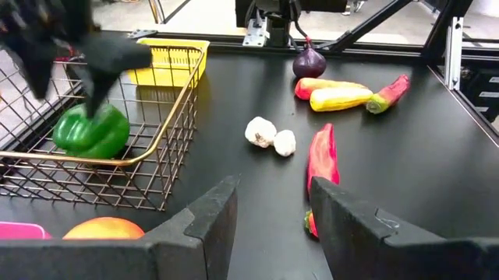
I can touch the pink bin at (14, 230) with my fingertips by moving twenty-two centimetres left, ten centimetres down and nine centimetres forward.
